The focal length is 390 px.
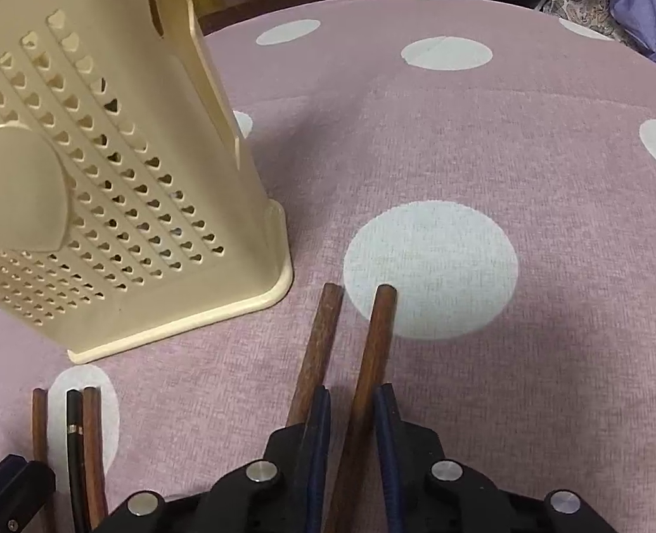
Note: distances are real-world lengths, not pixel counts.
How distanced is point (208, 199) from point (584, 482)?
0.151 meters

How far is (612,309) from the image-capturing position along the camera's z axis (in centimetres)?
12.1

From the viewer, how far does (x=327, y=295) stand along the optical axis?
0.498ft

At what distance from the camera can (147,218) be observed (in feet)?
0.380

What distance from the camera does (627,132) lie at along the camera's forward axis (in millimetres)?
173

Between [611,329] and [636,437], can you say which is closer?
[636,437]

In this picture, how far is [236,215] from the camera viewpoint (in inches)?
5.06

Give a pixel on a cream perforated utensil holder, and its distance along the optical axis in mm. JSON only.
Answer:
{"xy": [54, 192], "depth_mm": 95}

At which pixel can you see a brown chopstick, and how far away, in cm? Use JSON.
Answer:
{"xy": [369, 345], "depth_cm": 13.7}

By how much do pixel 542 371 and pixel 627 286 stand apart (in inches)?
2.21

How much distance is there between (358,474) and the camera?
0.370 ft

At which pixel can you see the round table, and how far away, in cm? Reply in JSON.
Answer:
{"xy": [572, 192], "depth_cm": 15.7}

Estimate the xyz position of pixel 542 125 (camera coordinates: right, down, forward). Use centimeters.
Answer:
(12.1, -8.4, 19.0)

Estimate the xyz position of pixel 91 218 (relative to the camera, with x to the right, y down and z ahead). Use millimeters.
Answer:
(-76, -17, 108)

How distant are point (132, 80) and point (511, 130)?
19.0 cm

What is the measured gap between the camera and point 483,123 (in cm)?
20.0

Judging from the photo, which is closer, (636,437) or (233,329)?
(636,437)

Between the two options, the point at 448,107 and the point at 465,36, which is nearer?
the point at 448,107

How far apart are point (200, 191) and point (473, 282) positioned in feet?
0.342

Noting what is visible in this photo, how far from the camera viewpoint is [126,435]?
0.143 m
